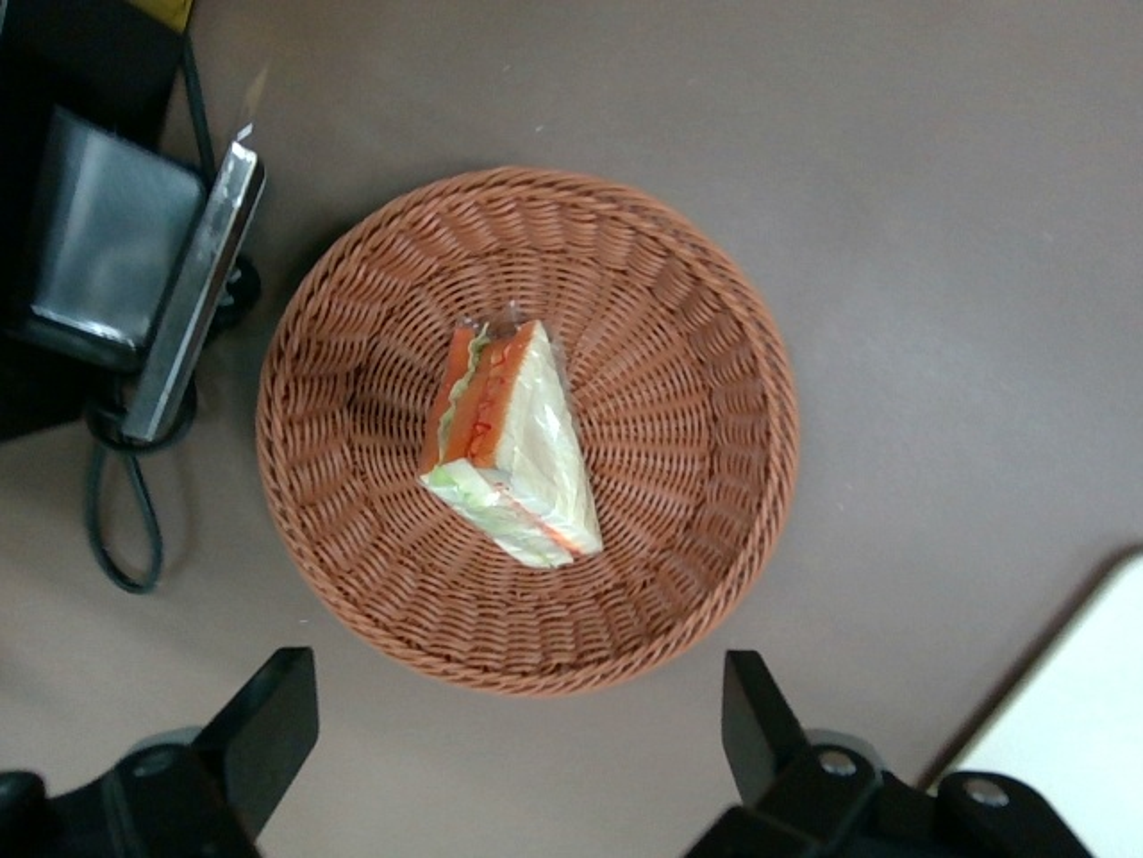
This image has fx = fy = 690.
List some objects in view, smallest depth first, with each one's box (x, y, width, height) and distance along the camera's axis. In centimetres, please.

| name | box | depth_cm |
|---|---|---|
| wrapped sandwich | [420, 322, 182, 246] | 29.5 |
| black electronic device | [0, 0, 186, 442] | 33.1 |
| brown wicker basket | [257, 168, 540, 527] | 40.3 |
| white board | [950, 556, 193, 302] | 47.0 |

